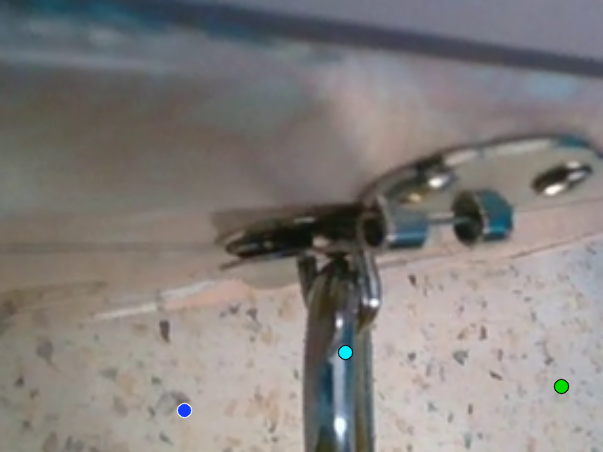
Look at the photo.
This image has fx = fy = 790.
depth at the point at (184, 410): 0.131 meters
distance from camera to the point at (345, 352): 0.067 meters
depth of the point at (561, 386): 0.192 meters
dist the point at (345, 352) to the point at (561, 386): 0.142 meters
